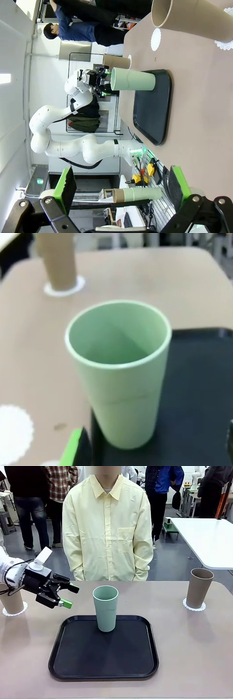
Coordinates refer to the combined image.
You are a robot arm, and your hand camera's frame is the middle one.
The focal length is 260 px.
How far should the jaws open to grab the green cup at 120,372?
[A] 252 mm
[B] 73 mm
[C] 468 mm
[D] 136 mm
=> B
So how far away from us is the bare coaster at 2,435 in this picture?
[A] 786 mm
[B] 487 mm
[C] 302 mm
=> C
